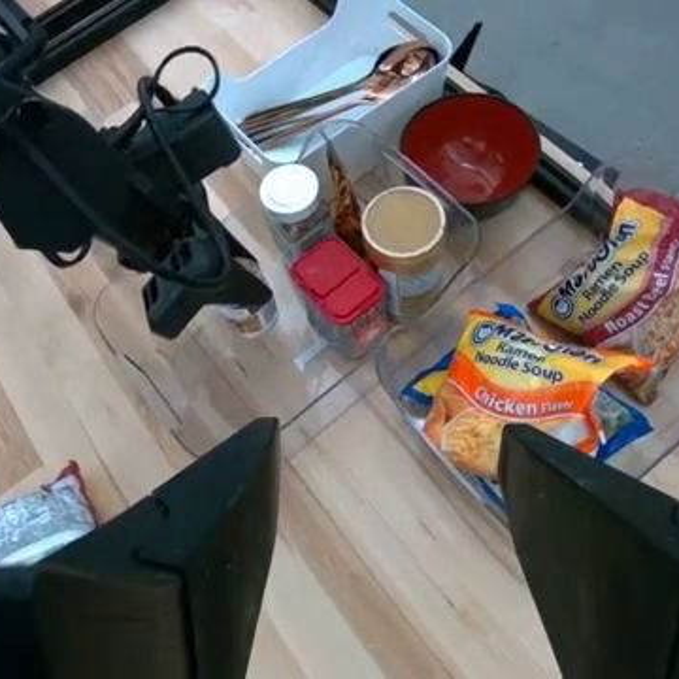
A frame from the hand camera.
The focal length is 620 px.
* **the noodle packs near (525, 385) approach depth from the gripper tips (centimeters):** 26
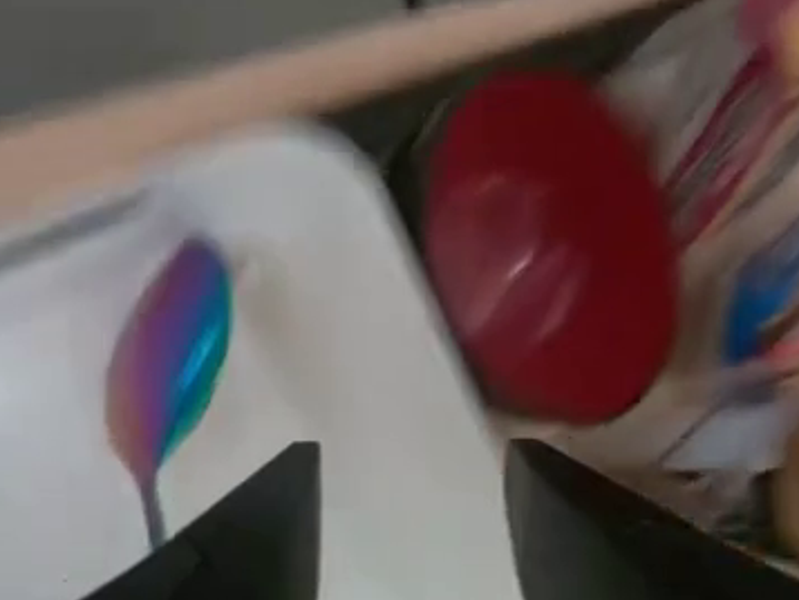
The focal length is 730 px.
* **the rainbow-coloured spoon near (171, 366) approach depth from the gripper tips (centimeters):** 8
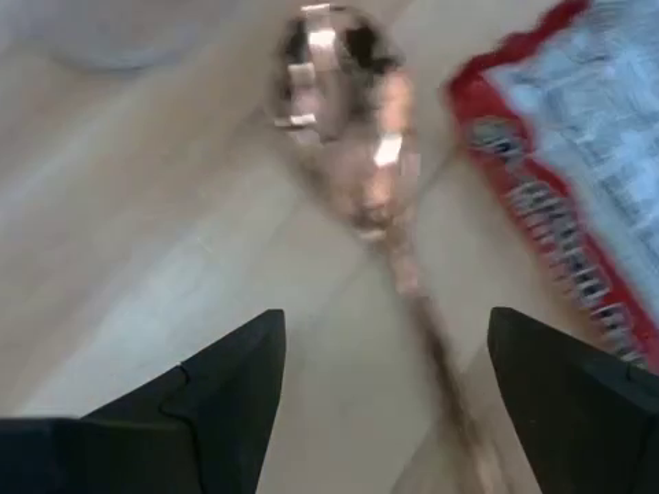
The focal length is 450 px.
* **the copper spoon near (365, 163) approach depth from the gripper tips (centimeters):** 3
